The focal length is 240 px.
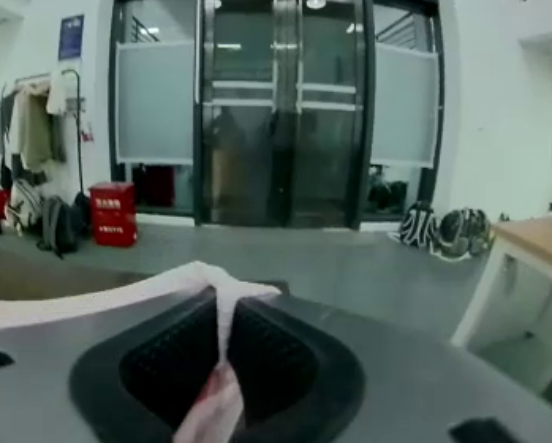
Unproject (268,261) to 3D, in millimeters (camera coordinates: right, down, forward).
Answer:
(-58, 315, 1899)

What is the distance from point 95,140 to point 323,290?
2267 millimetres

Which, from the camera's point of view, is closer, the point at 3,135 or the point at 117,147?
the point at 3,135

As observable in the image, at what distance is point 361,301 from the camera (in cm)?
154.3

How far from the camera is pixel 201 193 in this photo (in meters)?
2.232

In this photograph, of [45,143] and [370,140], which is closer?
[45,143]

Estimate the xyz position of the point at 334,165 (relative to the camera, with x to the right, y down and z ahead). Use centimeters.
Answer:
(58.4, -53.4, 232.1)

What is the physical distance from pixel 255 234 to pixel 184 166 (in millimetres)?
981

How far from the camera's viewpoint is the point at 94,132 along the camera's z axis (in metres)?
1.643

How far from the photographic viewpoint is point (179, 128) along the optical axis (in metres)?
2.035

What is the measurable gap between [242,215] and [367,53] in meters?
2.023

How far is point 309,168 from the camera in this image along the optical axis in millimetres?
2300

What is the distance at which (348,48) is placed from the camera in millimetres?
1914

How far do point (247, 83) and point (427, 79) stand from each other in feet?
6.380

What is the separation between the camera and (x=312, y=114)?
6.917ft

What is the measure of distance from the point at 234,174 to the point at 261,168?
0.875 ft

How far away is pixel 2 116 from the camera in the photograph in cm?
105.8

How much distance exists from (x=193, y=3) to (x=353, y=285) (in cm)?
279.3

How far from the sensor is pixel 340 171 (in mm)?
2355

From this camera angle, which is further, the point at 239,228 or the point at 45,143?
the point at 239,228

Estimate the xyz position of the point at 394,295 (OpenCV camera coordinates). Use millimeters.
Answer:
(801, 506, 1606)
